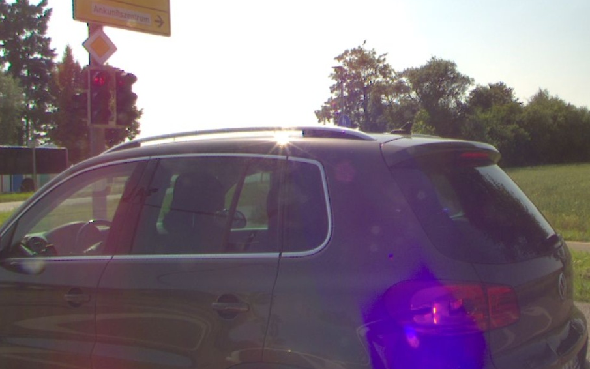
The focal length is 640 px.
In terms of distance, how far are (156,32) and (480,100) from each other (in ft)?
123

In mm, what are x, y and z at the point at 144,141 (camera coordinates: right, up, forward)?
(-721, 200, 3186)

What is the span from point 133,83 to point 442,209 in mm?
12888

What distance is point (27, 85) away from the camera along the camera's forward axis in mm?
61293

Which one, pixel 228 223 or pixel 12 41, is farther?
pixel 12 41

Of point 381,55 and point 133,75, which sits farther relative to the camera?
point 381,55

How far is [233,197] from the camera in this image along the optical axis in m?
2.74

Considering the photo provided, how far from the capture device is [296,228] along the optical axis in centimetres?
258

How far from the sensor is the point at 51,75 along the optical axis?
6425 centimetres

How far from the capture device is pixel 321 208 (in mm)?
2404

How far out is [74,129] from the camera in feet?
197

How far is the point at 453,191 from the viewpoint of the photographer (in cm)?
248

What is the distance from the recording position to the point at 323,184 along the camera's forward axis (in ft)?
8.42

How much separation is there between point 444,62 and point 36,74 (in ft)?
126

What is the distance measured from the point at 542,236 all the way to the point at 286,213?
3.57ft

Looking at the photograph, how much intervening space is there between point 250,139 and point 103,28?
1264 centimetres

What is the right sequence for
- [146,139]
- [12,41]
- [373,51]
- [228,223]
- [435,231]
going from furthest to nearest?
[373,51] > [12,41] > [146,139] > [228,223] > [435,231]

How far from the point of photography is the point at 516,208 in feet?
8.32

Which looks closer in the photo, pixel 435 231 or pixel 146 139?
pixel 435 231

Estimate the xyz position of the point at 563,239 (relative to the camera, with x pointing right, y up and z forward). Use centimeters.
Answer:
(117, -23, 268)

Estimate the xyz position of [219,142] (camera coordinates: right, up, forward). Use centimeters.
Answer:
(-32, 17, 278)

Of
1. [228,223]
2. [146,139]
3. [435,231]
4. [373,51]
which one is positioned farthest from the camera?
[373,51]

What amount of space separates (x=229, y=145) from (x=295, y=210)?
483 mm
